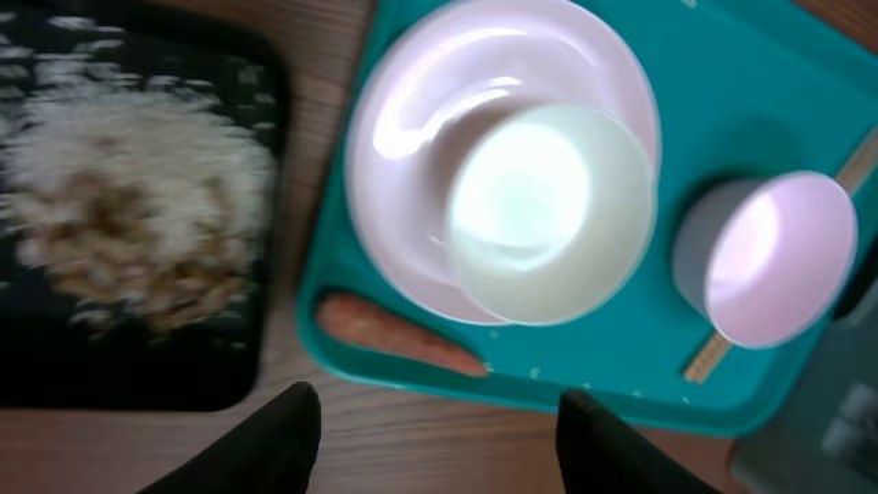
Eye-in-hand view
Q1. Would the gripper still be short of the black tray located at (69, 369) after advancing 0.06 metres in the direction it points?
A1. yes

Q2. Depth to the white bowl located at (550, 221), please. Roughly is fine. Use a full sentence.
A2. The distance from the camera to the white bowl located at (550, 221) is 0.28 metres.

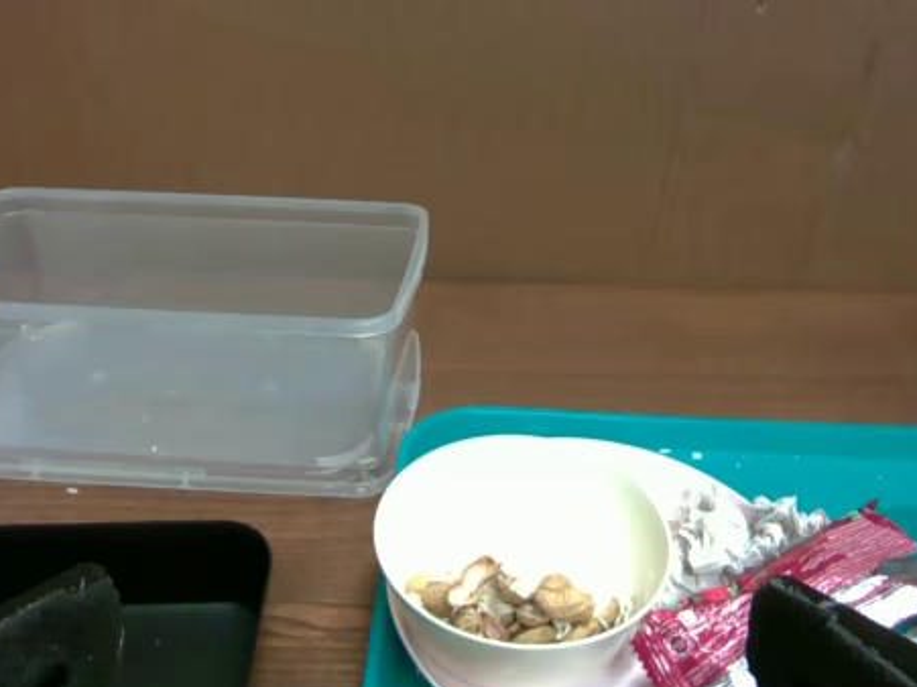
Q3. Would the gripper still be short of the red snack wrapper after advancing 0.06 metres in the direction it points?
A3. yes

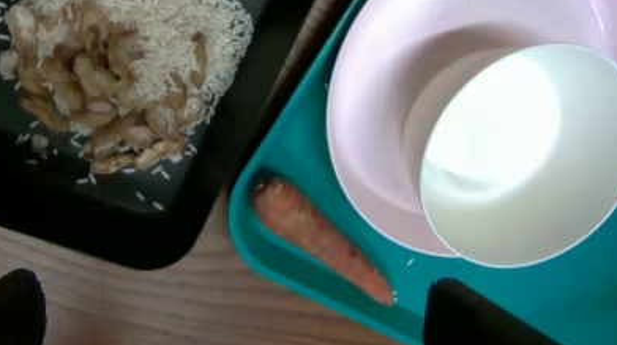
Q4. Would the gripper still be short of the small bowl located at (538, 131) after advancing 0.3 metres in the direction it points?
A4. no

